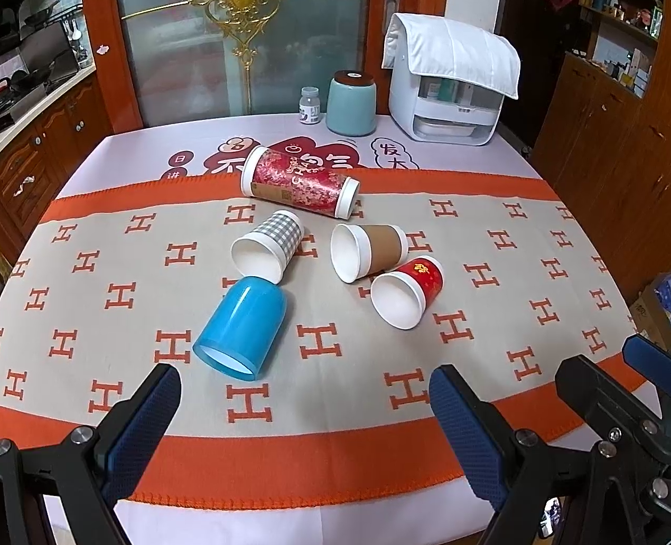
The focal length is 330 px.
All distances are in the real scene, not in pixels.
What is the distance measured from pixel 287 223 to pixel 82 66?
2.378m

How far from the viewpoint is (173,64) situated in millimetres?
638

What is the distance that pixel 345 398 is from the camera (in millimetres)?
333

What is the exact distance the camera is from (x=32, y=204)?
101.4 centimetres

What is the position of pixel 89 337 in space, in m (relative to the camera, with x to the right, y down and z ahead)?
(-0.322, 0.086, 0.333)

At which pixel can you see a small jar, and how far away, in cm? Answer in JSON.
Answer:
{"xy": [309, 105], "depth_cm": 69.9}

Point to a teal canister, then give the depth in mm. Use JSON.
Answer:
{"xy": [352, 101], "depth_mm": 635}

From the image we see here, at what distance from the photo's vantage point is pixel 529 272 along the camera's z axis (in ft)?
1.578

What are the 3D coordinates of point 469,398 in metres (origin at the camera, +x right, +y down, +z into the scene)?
(0.044, 0.040, 0.093)

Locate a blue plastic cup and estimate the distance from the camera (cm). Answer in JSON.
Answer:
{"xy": [242, 325], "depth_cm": 31.4}

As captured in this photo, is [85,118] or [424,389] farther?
[85,118]

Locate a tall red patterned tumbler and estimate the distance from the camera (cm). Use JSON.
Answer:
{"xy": [300, 180], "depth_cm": 46.6}

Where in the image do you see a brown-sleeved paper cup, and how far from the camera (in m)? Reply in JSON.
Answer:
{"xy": [368, 251], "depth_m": 0.391}

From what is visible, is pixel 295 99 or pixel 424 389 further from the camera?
pixel 295 99

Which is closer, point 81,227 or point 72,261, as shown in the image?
point 72,261

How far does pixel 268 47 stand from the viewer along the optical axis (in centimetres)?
66.8

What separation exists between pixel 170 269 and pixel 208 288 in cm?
7.1

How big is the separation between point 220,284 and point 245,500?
0.271 metres

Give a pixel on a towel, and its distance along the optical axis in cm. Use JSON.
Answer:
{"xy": [457, 53], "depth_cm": 53.5}

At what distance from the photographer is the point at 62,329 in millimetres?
332

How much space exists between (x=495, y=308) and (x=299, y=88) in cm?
72.7

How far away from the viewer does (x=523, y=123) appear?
8.016 ft

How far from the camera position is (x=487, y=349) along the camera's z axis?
386 mm
